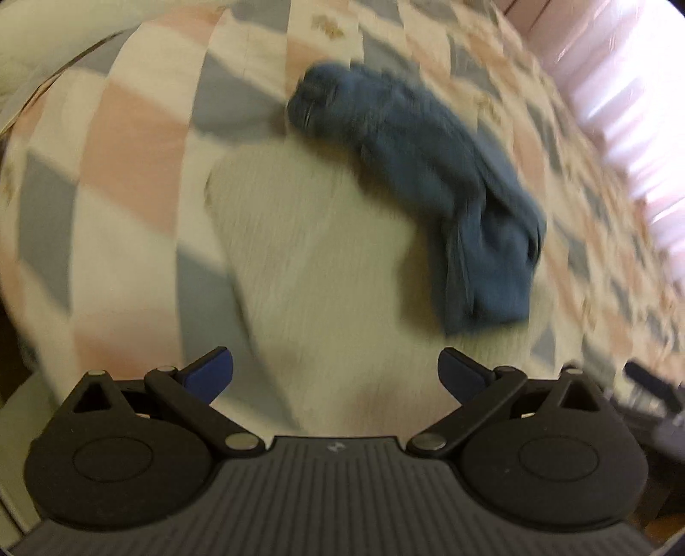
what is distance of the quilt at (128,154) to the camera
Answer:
roughly 265 mm
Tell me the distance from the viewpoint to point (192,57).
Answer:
roughly 310 mm
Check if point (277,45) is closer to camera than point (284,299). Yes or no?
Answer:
no
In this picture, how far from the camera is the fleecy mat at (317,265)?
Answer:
roughly 306 mm
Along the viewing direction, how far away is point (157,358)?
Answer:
roughly 266 mm
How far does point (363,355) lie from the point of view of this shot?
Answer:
roughly 313 mm
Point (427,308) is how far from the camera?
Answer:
roughly 330 mm
